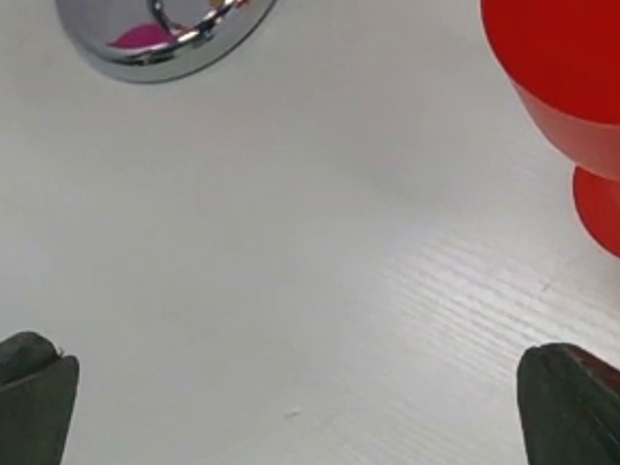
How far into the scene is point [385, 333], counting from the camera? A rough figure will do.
around 42 centimetres
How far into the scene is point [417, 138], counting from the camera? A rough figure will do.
around 44 centimetres
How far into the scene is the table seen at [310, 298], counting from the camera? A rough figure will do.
around 43 centimetres
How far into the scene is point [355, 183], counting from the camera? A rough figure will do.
around 44 centimetres
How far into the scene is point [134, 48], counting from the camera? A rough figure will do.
around 50 centimetres
